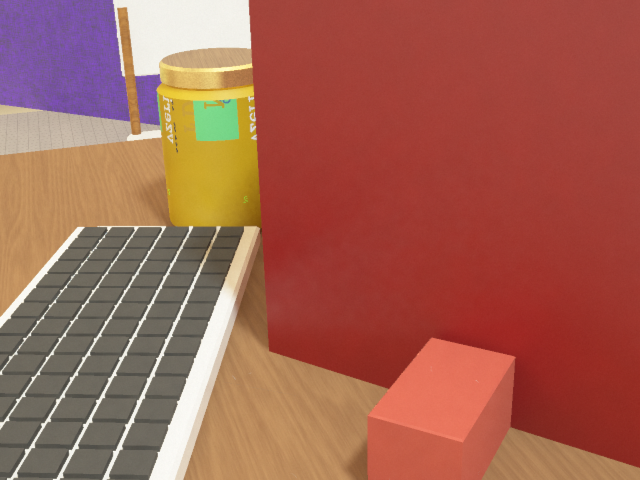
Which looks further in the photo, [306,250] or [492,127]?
[306,250]

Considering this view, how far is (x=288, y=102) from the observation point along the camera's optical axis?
0.399m

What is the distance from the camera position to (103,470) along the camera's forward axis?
1.139 feet

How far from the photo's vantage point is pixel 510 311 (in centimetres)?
37.3

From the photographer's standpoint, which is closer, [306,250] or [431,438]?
[431,438]

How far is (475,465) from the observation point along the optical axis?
0.347 metres

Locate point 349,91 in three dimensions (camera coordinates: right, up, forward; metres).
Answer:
(0.013, 0.066, 0.379)

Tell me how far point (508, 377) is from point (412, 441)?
0.206ft

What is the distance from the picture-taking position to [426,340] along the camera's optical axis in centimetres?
40.3

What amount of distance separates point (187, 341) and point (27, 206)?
0.991 ft

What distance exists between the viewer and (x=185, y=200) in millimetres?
599

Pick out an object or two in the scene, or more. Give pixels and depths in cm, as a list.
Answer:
- box (442, 415): 33.8 cm
- keyboard (119, 351): 43.4 cm

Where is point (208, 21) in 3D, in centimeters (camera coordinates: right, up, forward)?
(-31.8, 62.3, 244.3)

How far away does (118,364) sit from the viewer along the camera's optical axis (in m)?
0.428

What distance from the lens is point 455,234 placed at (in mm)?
375

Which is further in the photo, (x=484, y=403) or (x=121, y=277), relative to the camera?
(x=121, y=277)

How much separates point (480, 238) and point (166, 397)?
6.32 inches

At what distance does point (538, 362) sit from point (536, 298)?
3.1cm
